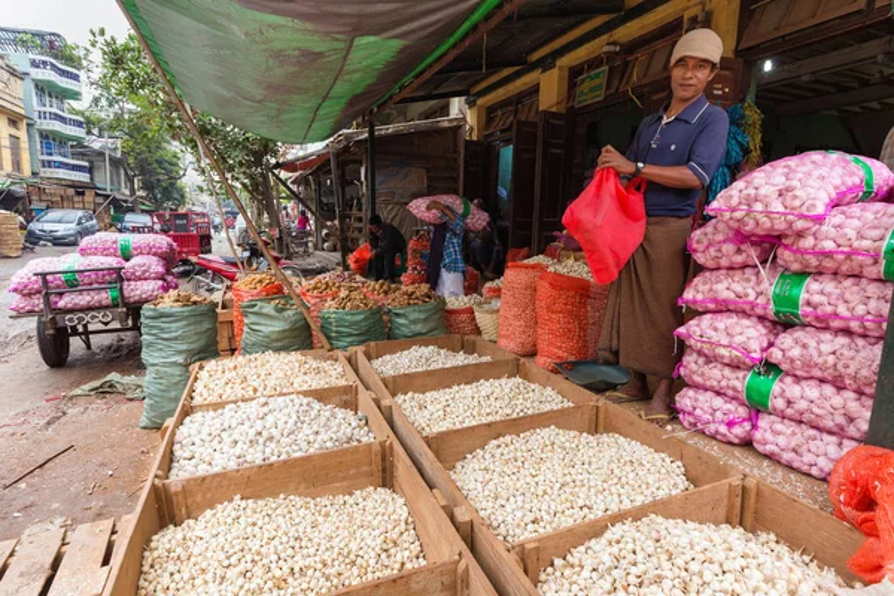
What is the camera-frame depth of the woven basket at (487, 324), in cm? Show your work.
Edge pixels: (490, 302), (490, 341)
Physical size across the line of sight: about 34.0 cm
Apparent size = 341 - 302 = 39 px
Focal length: about 480 px
Depth = focal length * physical size / apparent size = 480 * 34.0 / 39 = 418.5 cm
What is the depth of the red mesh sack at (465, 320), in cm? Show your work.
Edge pixels: (445, 321), (476, 321)
Physical size across the line of sight: about 30.1 cm
Apparent size = 476 - 445 = 31 px
Depth = focal length * physical size / apparent size = 480 * 30.1 / 31 = 466.1 cm
